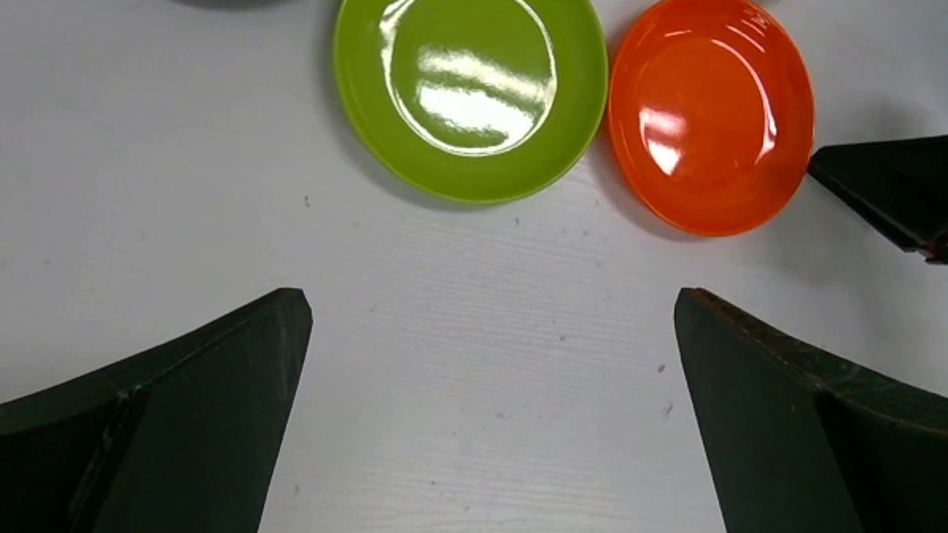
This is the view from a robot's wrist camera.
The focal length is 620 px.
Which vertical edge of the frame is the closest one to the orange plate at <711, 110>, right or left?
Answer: right
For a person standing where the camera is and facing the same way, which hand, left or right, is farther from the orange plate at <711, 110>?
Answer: left
